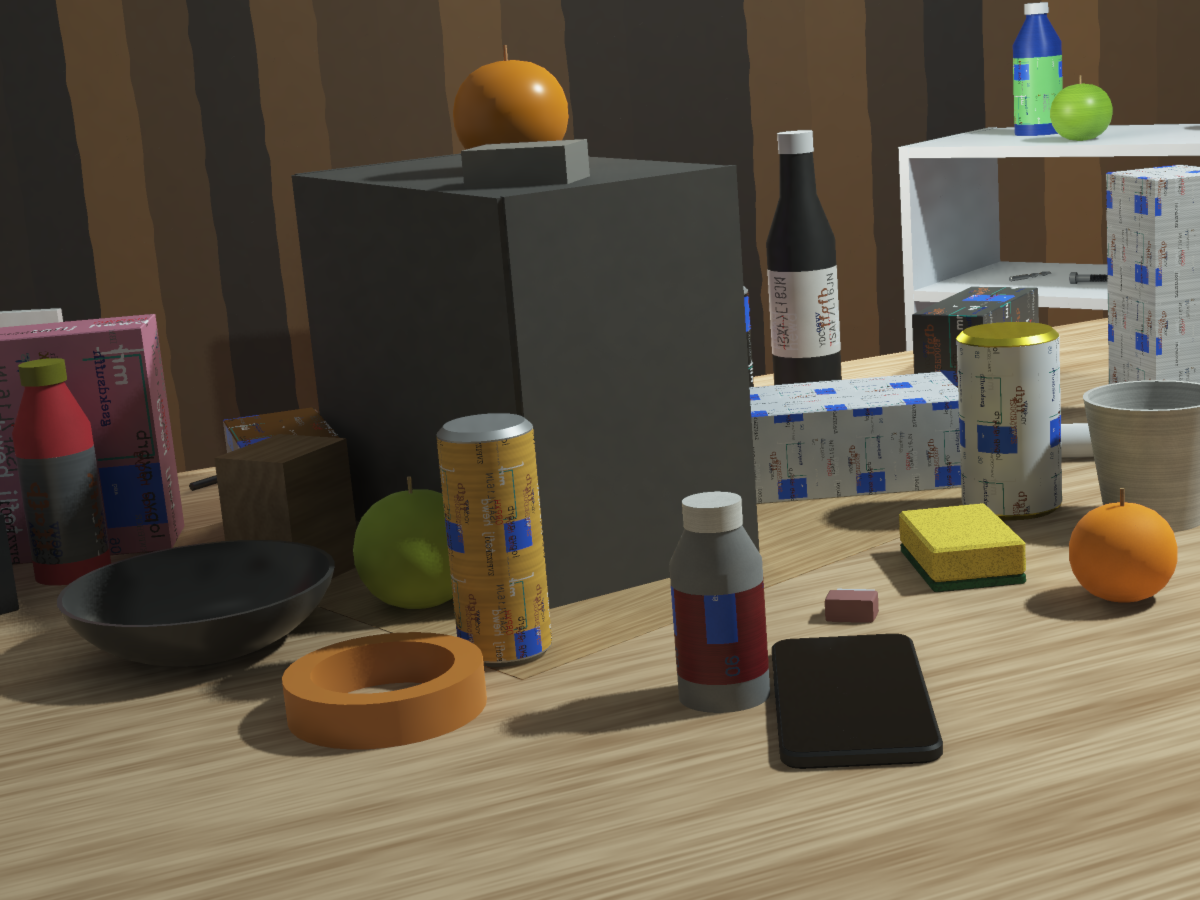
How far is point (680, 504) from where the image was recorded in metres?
1.139

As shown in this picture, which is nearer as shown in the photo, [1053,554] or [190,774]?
[190,774]

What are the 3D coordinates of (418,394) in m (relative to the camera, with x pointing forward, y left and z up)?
(1.191, 0.118, 0.036)

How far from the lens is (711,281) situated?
3.683ft

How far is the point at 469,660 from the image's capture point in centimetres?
95.9

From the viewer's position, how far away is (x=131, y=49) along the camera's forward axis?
3.856 metres

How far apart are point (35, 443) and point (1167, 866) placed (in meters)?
0.787

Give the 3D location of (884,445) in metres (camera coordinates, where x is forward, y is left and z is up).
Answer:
(1.282, -0.200, 0.003)

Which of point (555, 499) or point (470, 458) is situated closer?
point (470, 458)

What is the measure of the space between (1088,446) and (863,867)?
0.652 metres

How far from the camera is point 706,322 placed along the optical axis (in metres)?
1.126

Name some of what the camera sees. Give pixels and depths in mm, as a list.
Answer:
- block (290,494): 1157 mm

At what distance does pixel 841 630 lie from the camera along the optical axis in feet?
3.375

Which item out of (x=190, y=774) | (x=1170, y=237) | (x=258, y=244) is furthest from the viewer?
(x=258, y=244)

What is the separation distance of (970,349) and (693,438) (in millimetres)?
199

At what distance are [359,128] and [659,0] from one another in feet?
2.310

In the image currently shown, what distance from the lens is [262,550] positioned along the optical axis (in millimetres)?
1151

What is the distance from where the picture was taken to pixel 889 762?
847 millimetres
